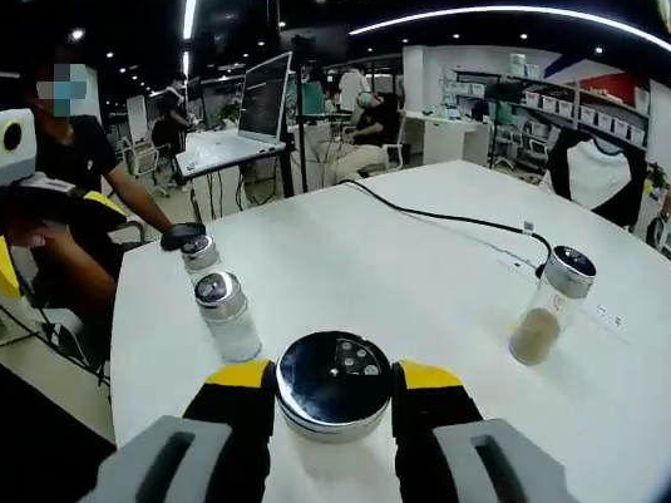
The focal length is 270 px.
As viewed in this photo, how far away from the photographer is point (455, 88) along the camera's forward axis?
4.371 m

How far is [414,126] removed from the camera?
131.15 inches

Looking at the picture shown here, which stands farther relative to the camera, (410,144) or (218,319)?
(410,144)

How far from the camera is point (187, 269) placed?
0.275 meters

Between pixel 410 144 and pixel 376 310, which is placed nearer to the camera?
pixel 376 310

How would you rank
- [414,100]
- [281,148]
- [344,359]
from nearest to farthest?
1. [344,359]
2. [281,148]
3. [414,100]

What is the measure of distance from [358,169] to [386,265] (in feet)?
5.881

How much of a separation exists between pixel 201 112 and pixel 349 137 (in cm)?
298.0

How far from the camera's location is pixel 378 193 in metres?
0.633

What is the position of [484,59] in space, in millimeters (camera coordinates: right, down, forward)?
(2975, -3757, 3542)

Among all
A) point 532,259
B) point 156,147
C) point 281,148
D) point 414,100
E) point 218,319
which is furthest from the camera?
point 414,100

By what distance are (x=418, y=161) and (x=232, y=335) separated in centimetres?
379.5

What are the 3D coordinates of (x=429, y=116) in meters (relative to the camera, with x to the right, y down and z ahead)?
(1.330, -1.895, 3.189)

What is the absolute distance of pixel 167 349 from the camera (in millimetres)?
251

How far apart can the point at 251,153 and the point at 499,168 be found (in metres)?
4.224

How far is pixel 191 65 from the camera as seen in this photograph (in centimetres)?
359.8

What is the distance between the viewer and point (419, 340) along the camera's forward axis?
0.266 m

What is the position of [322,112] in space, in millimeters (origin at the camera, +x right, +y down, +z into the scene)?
(-87, -980, 1673)

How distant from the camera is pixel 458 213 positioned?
529mm

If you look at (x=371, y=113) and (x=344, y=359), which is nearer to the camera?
(x=344, y=359)

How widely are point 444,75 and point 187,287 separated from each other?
246.73 inches

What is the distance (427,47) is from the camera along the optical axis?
14.342 ft

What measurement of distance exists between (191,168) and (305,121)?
4.717ft
